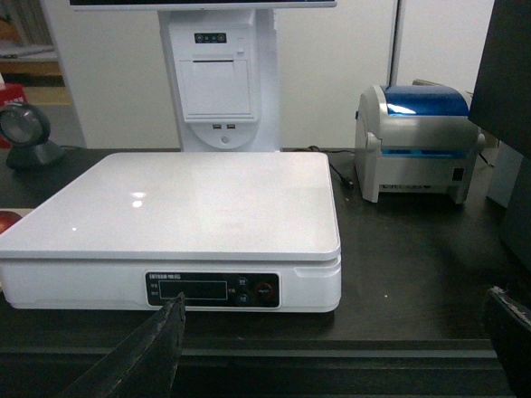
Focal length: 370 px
How should I move, left or right, to get my gripper in line with the white scale near column 260, row 252?
A. right B. left
B. left
What advance is still needed to bring the fingertips level with the white scale near column 260, row 252?
A. 0.45 m B. 0.22 m
B. 0.22 m
Estimate how much forward motion is left before the fingertips draw even with the dark monitor near column 526, row 99.
A. 0.32 m B. 0.07 m C. 0.19 m D. 0.11 m
A. 0.32 m
What's the lateral misalignment of the dark monitor near column 526, row 99 relative to the jaws?
A. right 0.22 m B. left 0.22 m
A. right 0.22 m
